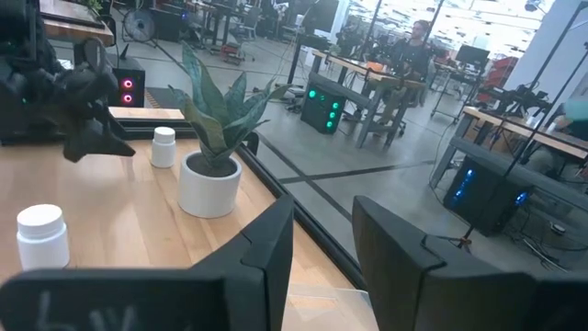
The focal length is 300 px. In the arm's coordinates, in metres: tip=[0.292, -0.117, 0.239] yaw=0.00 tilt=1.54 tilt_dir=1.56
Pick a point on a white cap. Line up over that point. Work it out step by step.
White cap: pixel (39, 220)
Going straight down, the gripper lands: below the picture
Error right in the picture ≈ -0.235 m
Error up in the picture ≈ 0.160 m
Picture right, in the arm's axes = (cos(yaw), sin(yaw)) = (cos(0.00), sin(0.00)) = (1.000, 0.000)
Picture up, in the arm's axes = (-sin(yaw), cos(yaw)) = (0.000, 1.000)
Move = error right × picture right + error up × picture up = -0.235 × (1.000, 0.000) + 0.160 × (0.000, 1.000) = (-0.235, 0.160) m
Goal = tip + move = (0.292, -0.117) + (-0.235, 0.160) = (0.057, 0.043) m
Length of the move = √((-0.235)² + 0.160²) = 0.284 m
Lined up already (within 0.02 m)? 0.284 ≥ 0.02, so no
